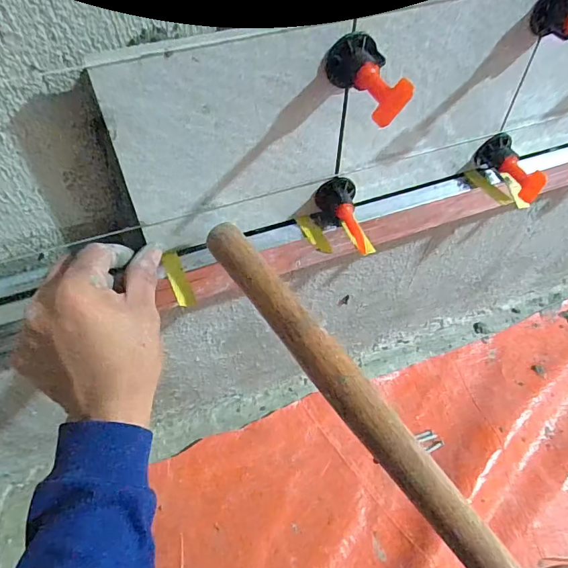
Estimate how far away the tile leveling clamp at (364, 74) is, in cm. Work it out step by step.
Opposite edges: (332, 45), (402, 109)
Physical size ≈ 5.5 cm
Size in pixels = √((402 - 332)² + (109 - 45)²) = 95 px
Focal length ≈ 460 px
Depth = focal length · physical size / size in pixels = 460 · 5.5 / 95 = 26.6 cm
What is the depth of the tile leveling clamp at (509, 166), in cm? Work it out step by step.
Opposite edges: (482, 144), (542, 190)
Physical size ≈ 6.3 cm
Size in pixels = √((542 - 482)² + (190 - 144)²) = 76 px
Depth = focal length · physical size / size in pixels = 460 · 6.3 / 76 = 38.1 cm
